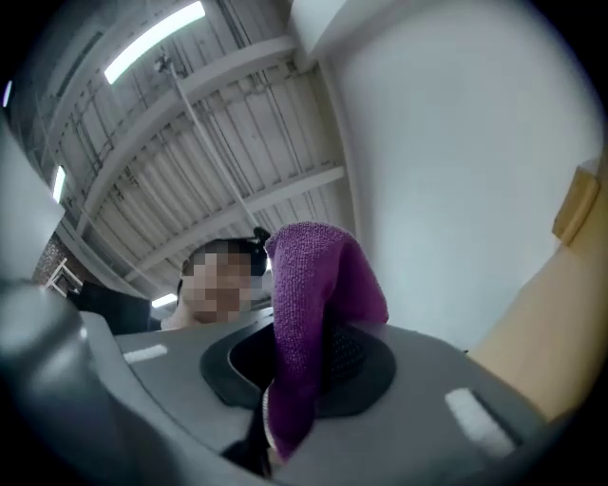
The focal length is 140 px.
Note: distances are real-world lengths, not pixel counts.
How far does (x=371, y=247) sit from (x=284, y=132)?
6.559 feet

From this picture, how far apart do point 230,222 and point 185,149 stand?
108.1 cm

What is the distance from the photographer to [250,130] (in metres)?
1.365

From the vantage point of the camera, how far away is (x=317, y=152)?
1670 millimetres

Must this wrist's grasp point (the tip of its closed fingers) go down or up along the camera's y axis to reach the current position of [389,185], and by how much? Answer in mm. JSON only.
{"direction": "up", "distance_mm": 522}

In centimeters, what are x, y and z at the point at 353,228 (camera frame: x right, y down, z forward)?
(81.8, -15.4, 221.6)

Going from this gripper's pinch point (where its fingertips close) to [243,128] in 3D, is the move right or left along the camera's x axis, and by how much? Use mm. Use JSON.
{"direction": "left", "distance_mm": 657}

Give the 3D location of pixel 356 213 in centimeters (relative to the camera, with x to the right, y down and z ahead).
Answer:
(76.2, -34.9, 193.9)

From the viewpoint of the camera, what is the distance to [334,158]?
1.697 metres

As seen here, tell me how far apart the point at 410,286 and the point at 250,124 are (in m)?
2.615

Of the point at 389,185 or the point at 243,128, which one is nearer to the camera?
the point at 389,185

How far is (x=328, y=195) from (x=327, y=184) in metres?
0.164

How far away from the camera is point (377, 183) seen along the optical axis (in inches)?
51.44

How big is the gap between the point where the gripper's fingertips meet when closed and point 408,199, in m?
1.287

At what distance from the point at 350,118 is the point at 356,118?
0.379 feet

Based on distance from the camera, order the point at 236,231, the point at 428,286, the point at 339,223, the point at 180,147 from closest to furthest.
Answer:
the point at 428,286, the point at 180,147, the point at 236,231, the point at 339,223

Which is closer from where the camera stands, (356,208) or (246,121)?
(246,121)

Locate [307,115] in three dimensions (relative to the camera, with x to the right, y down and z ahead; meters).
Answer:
(0.057, -1.422, 1.375)

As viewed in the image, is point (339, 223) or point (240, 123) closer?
point (240, 123)

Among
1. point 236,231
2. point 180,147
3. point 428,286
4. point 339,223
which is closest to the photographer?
point 428,286

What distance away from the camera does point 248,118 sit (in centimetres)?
127.7

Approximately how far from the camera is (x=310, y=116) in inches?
54.61

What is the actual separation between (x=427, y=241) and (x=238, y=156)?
211.2 cm

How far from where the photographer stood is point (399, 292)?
1.749 m

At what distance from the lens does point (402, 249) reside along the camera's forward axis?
1.352 m

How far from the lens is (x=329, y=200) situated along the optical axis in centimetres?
214.6

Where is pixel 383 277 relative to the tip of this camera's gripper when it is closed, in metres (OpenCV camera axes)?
(1.330, 0.599, 2.031)
